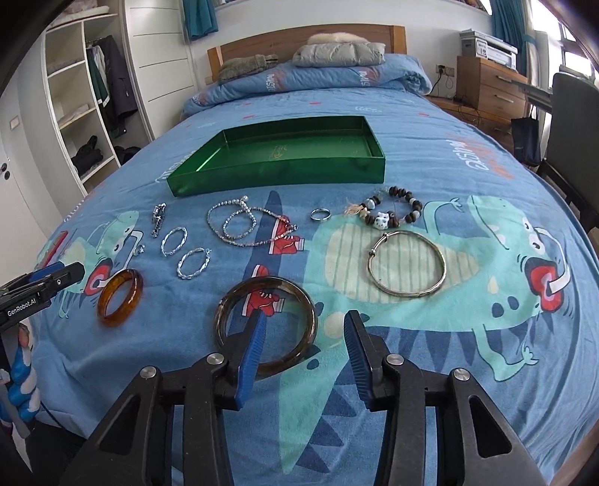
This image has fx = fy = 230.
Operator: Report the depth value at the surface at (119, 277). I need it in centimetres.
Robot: The depth is 21.1 centimetres.
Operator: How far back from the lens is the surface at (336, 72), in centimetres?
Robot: Estimated at 100.3 centimetres.
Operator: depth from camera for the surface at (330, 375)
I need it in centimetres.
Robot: It's 12.9 centimetres away.
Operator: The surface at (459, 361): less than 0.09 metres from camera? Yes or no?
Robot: no
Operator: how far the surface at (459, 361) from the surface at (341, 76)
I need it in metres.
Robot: Best guess: 1.410 metres.
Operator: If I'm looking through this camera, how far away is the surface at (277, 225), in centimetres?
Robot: It's roughly 22.6 centimetres from the lens.
